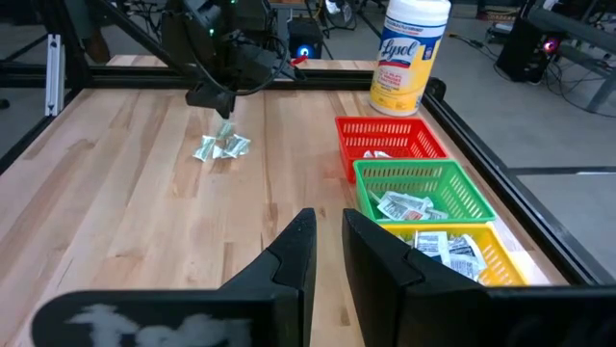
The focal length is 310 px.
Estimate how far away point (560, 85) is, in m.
3.173
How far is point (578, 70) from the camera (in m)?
3.236
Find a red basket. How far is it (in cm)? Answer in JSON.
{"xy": [400, 136], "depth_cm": 54.4}
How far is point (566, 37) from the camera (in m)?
3.021
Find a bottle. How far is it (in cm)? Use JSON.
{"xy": [416, 18], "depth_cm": 52.7}
